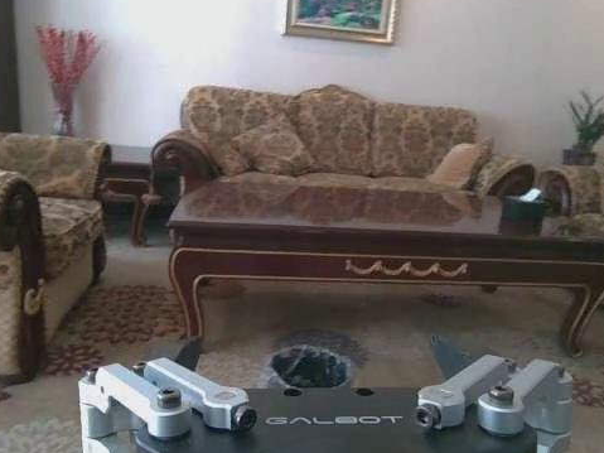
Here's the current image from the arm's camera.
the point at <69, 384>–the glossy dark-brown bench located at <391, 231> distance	113cm
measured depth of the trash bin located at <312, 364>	136cm
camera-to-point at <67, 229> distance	168cm
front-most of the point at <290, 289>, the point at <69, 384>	the point at <69, 384>
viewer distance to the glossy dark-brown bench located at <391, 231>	172cm
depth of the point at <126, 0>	331cm
